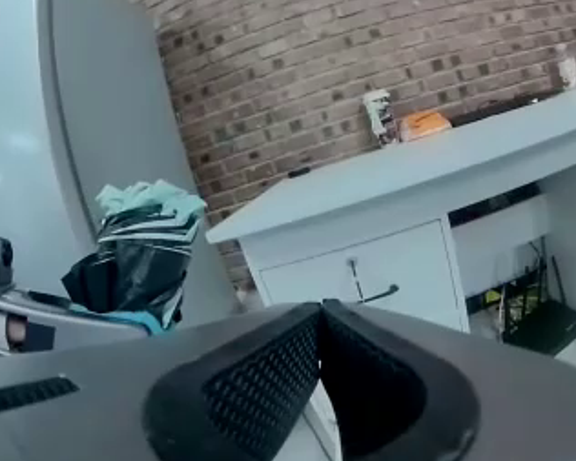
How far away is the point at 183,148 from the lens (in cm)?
92.7

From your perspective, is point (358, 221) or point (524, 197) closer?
point (358, 221)

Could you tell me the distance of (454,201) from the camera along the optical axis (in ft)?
1.278

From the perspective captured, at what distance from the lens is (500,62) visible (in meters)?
0.692

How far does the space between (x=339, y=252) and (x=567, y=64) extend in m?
1.188

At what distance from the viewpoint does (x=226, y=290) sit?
3.210 ft

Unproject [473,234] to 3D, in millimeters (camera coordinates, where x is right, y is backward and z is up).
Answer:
(587, -778, -35)

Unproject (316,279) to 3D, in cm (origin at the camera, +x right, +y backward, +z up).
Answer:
(4.6, -46.1, -8.2)

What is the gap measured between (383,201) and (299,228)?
136 mm

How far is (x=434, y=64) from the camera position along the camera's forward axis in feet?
2.445

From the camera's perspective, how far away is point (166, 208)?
0.216 metres

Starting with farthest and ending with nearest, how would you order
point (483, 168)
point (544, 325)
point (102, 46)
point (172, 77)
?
point (172, 77) > point (544, 325) > point (102, 46) > point (483, 168)

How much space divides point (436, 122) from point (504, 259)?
597mm

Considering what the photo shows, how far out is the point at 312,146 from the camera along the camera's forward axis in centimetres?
91.2

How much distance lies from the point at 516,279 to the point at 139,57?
5.134 feet

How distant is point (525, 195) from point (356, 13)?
0.871 m

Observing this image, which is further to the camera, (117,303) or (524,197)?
(524,197)

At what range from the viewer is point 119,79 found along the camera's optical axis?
2.009ft

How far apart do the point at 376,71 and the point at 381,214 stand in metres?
0.655

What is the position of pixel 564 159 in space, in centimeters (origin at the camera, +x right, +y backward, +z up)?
(48.6, -33.6, 9.8)

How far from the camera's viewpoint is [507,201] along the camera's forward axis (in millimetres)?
761

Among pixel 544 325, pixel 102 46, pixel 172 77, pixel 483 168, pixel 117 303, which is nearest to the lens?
pixel 117 303

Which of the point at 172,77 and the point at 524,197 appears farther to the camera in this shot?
the point at 172,77
